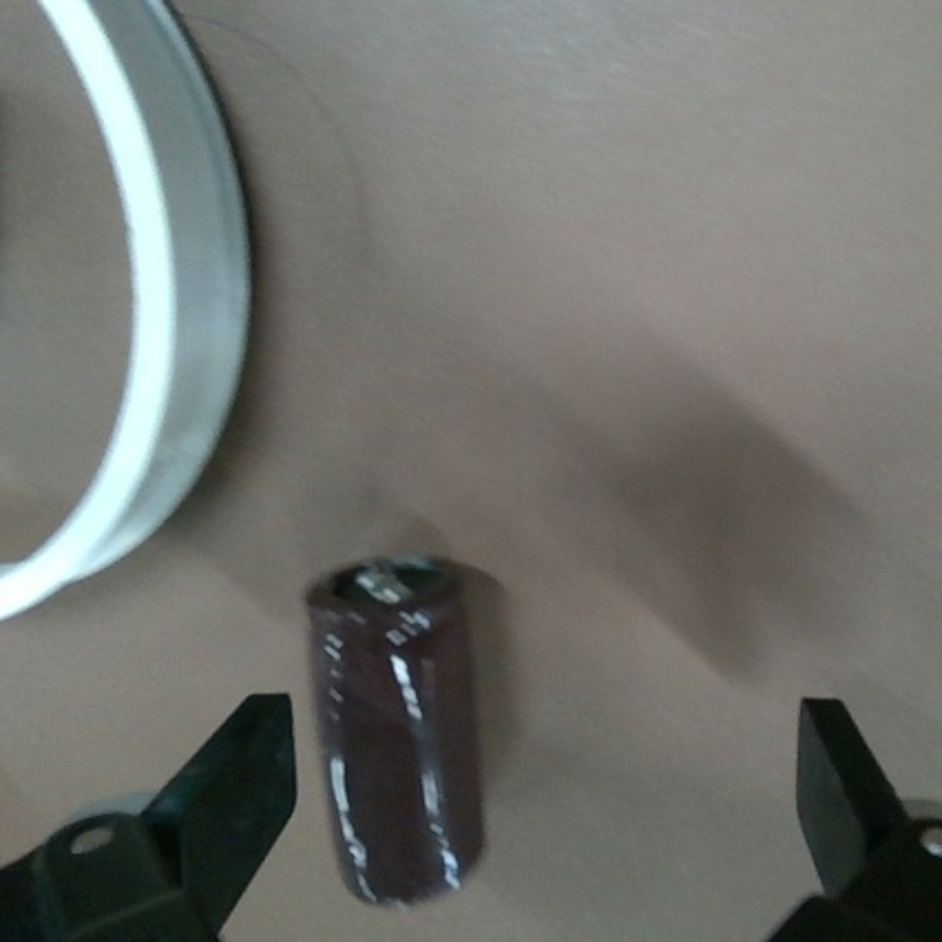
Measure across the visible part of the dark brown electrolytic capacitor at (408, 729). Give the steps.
True size ≈ 2.9 cm
Endpoints: (319, 738), (476, 723)
Size in the image = √((476 − 319)² + (738 − 723)²) = 158 px
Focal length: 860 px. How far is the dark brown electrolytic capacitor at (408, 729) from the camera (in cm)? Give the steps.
Depth = focal length × true size ÷ size in the image = 860 × 2.9 ÷ 158 = 15.8 cm
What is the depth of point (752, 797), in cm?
17.2
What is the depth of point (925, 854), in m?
0.102
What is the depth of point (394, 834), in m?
0.158
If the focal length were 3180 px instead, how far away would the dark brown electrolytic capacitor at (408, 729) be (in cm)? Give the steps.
Depth = focal length × true size ÷ size in the image = 3180 × 2.9 ÷ 158 = 58.4 cm
